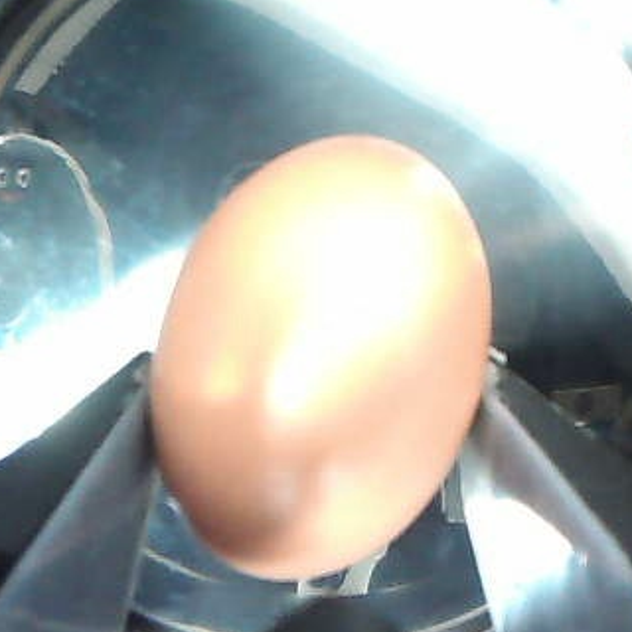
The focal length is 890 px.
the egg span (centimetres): 5.6
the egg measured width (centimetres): 4.0
